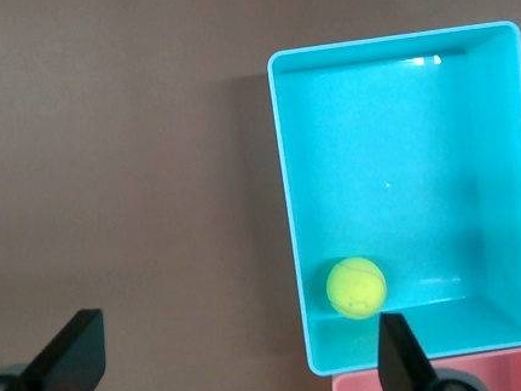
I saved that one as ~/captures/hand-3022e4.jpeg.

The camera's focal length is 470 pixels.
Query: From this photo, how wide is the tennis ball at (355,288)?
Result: 66 mm
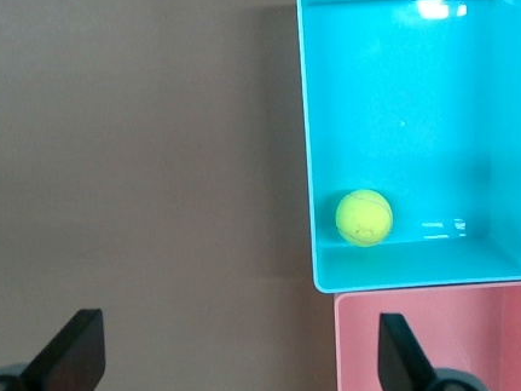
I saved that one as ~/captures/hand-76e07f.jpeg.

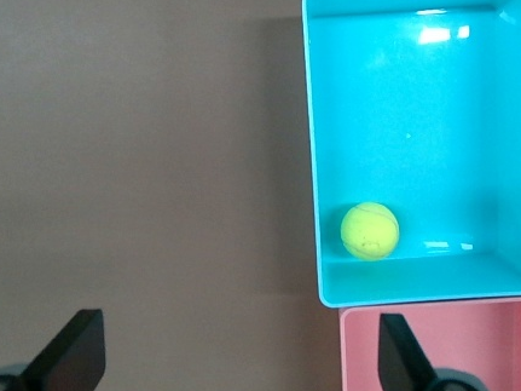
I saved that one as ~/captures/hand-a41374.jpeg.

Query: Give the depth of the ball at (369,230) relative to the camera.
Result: 511 mm
